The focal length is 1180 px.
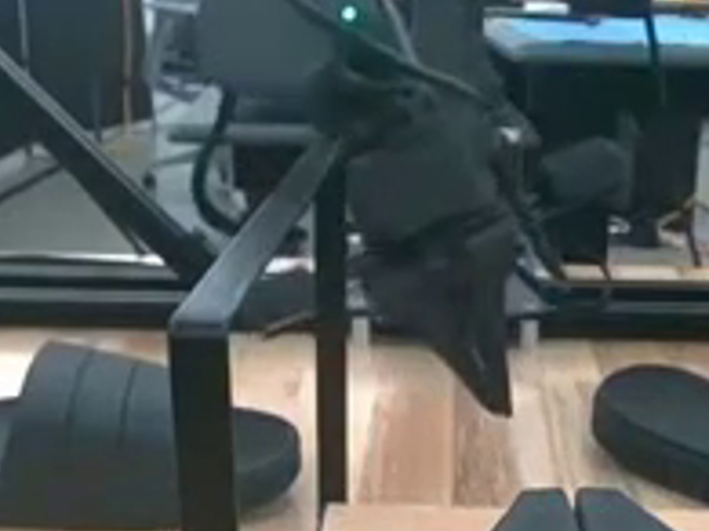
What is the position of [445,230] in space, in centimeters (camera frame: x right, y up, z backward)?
(4.1, 1.5, -52.3)

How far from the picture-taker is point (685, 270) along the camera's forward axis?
2.764 feet

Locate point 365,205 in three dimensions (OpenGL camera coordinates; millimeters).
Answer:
(6, 26, -519)

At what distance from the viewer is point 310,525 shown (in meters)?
0.514

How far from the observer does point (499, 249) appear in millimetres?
527

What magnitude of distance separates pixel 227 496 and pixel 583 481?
361 mm

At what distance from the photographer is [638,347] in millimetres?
728

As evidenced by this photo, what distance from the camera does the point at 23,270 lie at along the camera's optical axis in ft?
2.735

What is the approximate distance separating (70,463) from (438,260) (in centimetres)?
17.9

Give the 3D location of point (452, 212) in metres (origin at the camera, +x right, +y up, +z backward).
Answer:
(0.044, 0.023, -0.518)

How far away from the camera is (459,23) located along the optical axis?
0.539 m

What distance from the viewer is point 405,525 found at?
42.1 centimetres

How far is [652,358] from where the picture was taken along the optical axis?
0.704 m

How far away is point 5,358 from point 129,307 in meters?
0.089

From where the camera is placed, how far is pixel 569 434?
60.1 cm
